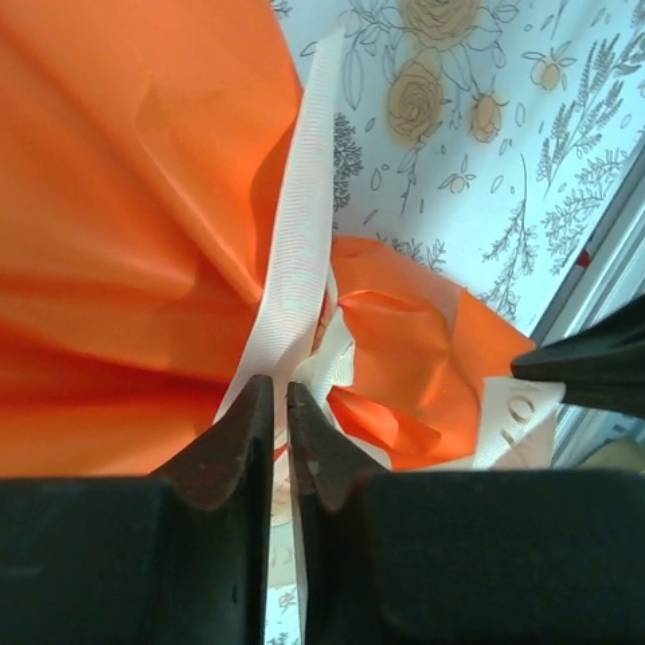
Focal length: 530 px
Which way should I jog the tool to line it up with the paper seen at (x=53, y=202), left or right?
Left.
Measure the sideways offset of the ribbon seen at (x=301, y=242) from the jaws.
Right by 0.6 centimetres.
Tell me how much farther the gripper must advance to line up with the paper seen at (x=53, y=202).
4.1 centimetres.
